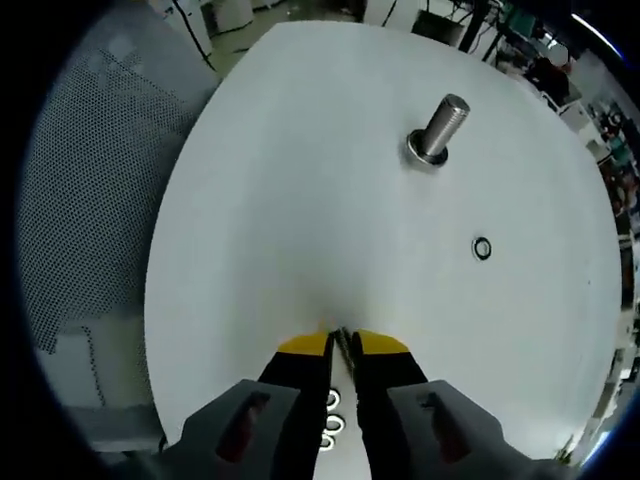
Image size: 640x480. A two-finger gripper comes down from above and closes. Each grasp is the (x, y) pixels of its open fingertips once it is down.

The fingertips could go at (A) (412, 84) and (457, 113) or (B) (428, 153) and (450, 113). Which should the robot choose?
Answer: B

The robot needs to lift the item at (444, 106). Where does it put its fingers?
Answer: [[403, 105], [471, 163]]

